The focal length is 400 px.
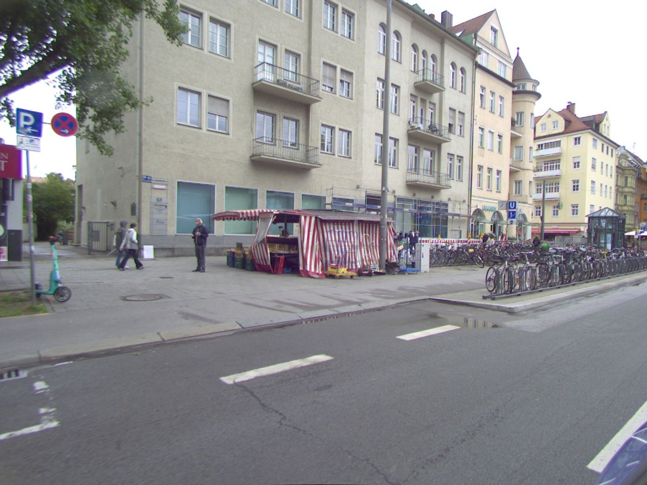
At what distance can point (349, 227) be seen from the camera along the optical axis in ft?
47.3

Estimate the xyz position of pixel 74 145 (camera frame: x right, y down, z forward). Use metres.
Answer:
(-19.21, -7.20, 30.81)

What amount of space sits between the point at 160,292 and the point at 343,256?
21.5ft

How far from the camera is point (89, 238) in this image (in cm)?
2213

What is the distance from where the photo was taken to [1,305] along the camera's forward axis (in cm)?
720

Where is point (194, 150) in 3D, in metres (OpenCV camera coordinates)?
(-6.49, -4.44, 20.18)

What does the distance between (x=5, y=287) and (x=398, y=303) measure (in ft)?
28.1

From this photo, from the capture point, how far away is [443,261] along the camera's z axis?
21.3 meters

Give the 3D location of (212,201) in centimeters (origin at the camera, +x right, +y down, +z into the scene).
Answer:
(-588, -211, 2116)

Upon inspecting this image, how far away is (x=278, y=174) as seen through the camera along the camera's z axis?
77.3ft

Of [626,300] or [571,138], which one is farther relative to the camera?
[571,138]

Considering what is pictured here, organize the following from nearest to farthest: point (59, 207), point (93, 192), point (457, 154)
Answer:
point (93, 192) < point (457, 154) < point (59, 207)

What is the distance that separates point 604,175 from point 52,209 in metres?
77.8

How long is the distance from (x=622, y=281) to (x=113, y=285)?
16237 millimetres

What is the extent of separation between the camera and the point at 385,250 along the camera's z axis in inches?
578

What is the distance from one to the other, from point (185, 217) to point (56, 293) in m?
13.1

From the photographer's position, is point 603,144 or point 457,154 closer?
point 457,154

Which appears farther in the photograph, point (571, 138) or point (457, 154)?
point (571, 138)

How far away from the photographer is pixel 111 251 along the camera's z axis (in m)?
14.3

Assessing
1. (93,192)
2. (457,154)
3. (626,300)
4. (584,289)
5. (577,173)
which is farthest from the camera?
(577,173)

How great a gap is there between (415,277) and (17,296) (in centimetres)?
1086

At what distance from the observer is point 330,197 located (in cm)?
2628

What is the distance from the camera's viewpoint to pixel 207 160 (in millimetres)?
20654
